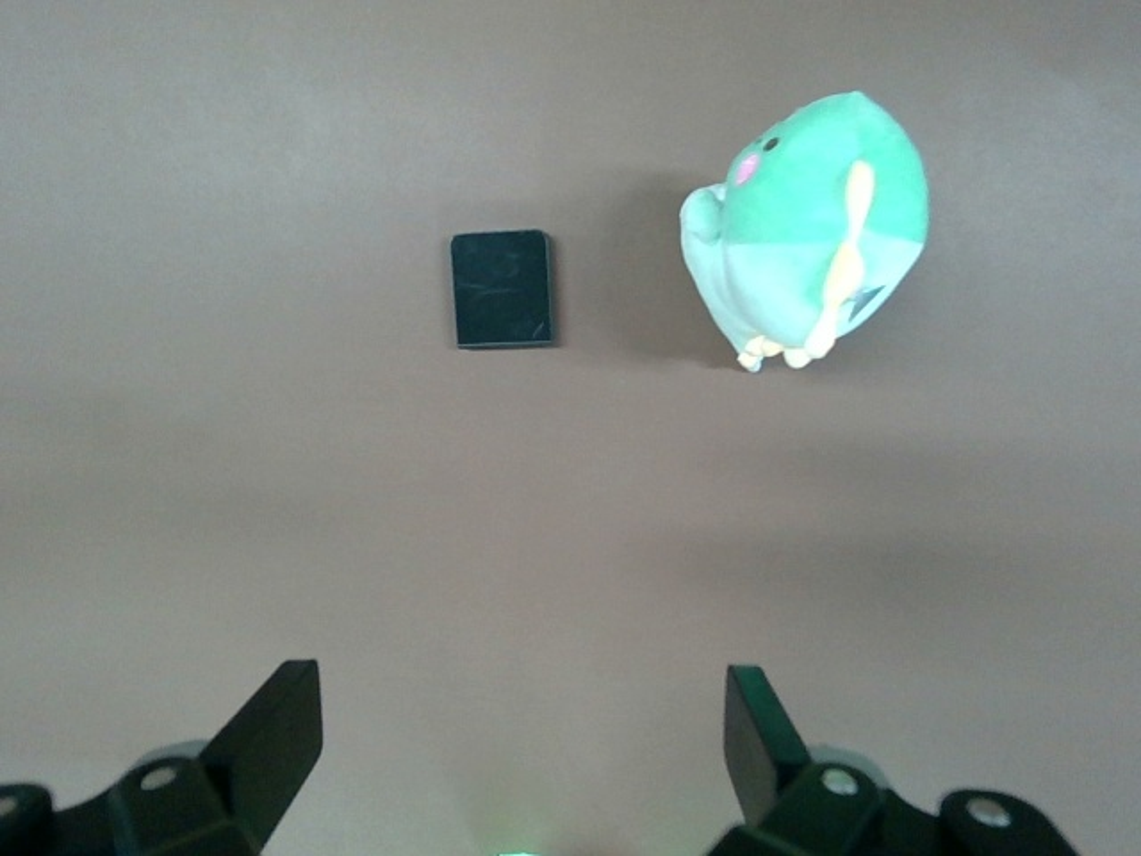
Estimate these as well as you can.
Measure the width of the plush dinosaur from the image. Report lengths in millimetres. Number only.

107

Checking: how far is the plush dinosaur from my camera right now in millimetres? Number only.

336

